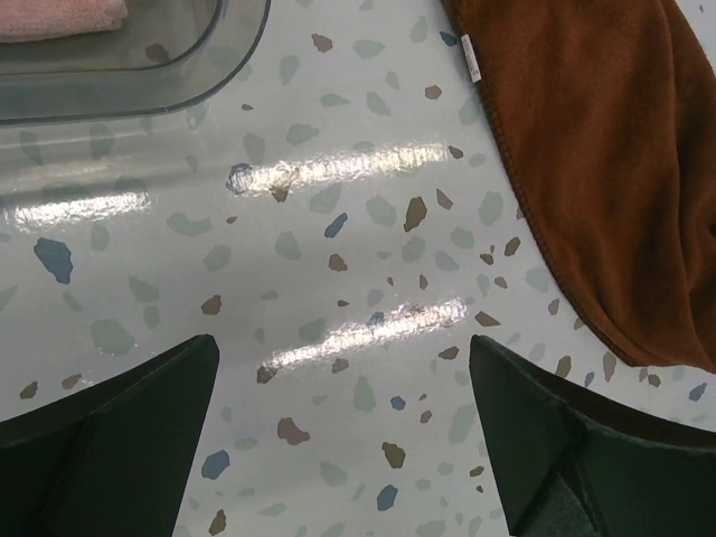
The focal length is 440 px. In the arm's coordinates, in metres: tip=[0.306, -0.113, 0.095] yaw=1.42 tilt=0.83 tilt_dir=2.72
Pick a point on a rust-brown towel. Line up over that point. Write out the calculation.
Rust-brown towel: at (597, 88)
Going straight down, the gripper lands at: (301, 310)
Gap right in the picture ≈ 0.160 m
Gap up in the picture ≈ 0.122 m
Picture right, in the arm's axes = (cos(yaw), sin(yaw)) = (cos(1.42), sin(1.42)) = (0.150, 0.989)
Picture up, in the arm's axes = (-sin(yaw), cos(yaw)) = (-0.989, 0.150)
Move = gap right × picture right + gap up × picture up = 0.160 × (0.150, 0.989) + 0.122 × (-0.989, 0.150) = (-0.097, 0.177) m
Target = tip + move = (0.306, -0.113) + (-0.097, 0.177) = (0.209, 0.064) m
Length of the move = √((-0.097)² + 0.177²) = 0.202 m
Lined up before the move (within 0.02 m)? 0.202 ≥ 0.02, so no
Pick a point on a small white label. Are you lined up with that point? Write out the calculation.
Small white label: at (473, 67)
Going straight down, the gripper lands at: (301, 310)
Gap right in the picture ≈ 0.092 m
Gap up in the picture ≈ 0.132 m
Picture right, in the arm's axes = (cos(yaw), sin(yaw)) = (cos(1.42), sin(1.42)) = (0.150, 0.989)
Picture up, in the arm's axes = (-sin(yaw), cos(yaw)) = (-0.989, 0.150)
Move = gap right × picture right + gap up × picture up = 0.092 × (0.150, 0.989) + 0.132 × (-0.989, 0.150) = (-0.117, 0.111) m
Target = tip + move = (0.306, -0.113) + (-0.117, 0.111) = (0.189, -0.002) m
Length of the move = √((-0.117)² + 0.111²) = 0.161 m
Lined up (within 0.02 m)? 0.161 ≥ 0.02, so no
